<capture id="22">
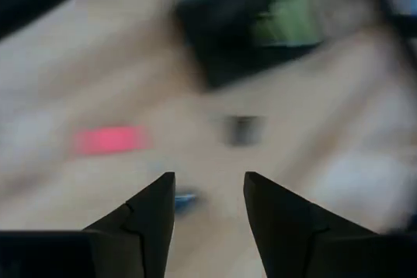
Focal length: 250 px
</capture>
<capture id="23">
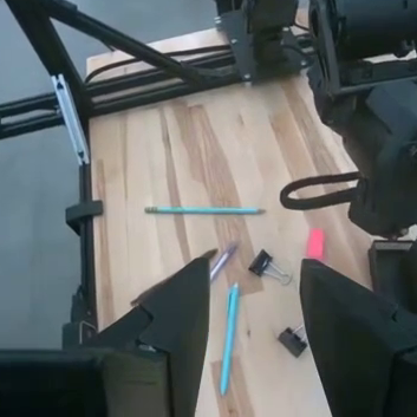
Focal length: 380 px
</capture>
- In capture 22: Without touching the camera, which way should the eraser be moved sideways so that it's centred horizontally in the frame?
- Right.
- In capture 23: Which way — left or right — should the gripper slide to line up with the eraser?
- Right.
